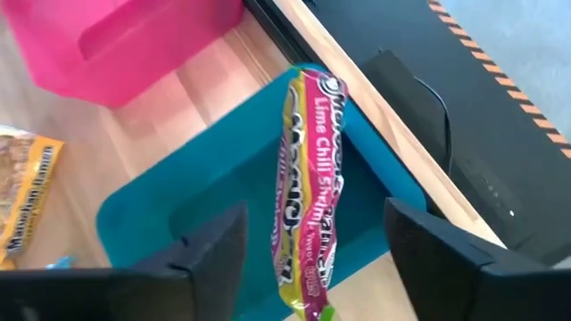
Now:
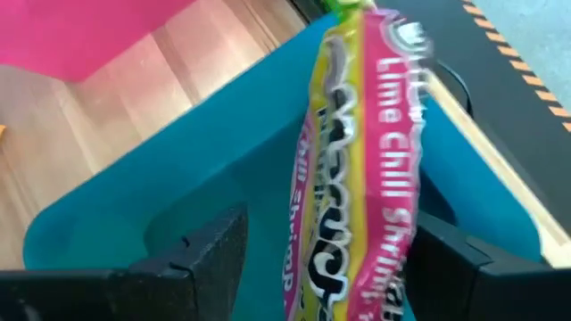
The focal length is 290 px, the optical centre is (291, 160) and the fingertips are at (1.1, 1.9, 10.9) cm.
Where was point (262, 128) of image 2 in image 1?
[257, 141]
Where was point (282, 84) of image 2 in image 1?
[270, 110]
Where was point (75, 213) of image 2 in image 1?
[119, 209]
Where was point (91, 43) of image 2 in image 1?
[131, 79]
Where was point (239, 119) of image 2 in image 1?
[240, 135]
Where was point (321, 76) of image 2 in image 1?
[289, 108]
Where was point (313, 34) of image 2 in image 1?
[284, 80]
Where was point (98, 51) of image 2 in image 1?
[135, 85]
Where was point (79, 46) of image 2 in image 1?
[123, 82]
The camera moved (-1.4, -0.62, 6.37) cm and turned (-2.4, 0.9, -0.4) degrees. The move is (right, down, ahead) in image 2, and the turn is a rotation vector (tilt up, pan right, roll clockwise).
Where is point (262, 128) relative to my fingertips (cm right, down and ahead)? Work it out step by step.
In image 1: (257, 141)
Lens distortion: small, but the point shifts too little to triangulate reliably
Estimated depth ≈ 17.4 cm
Right of the camera = (x - centre x) × depth / focal length = (262 - 291) × 17.4 / 290 = -1.7 cm
Down from the camera = (y - centre y) × depth / focal length = (128 - 160) × 17.4 / 290 = -1.9 cm
From the fingertips = (right, down, depth) - fingertips = (-1.7, -1.9, 17.4) - (1.1, 1.9, 10.9) = (-2.8, -3.8, 6.5) cm
Is that point where the fingertips would close? no
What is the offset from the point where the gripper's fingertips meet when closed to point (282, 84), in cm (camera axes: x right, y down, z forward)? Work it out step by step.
In image 1: (270, 110)
Lens distortion: small
Without the rotation = (270, 110) rotated by (2.4, -0.9, 0.4) degrees = (266, 97)
Disparity in x = 266 - 282 = -16 px
Pixels from centre = 266 - 291 = -25 px
Depth = (focal length × move right - pixels from centre × move ahead) / disparity = (290 × (-1.4) - (-25) × 6.37) / (-16) = (-406 - (-159.25)) / (-16) = -246.75 / (-16) = 15.4 cm
Right of the camera = (x - centre x) × depth / focal length = (282 - 291) × 15.4 / 290 = -0.5 cm
Down from the camera = (y - centre y) × depth / focal length = (84 - 160) × 15.4 / 290 = -4.0 cm
From the fingertips = (right, down, depth) - fingertips = (-0.5, -4.0, 15.4) - (1.1, 1.9, 10.9) = (-1.6, -5.9, 4.5) cm
Is that point where the fingertips would close? no
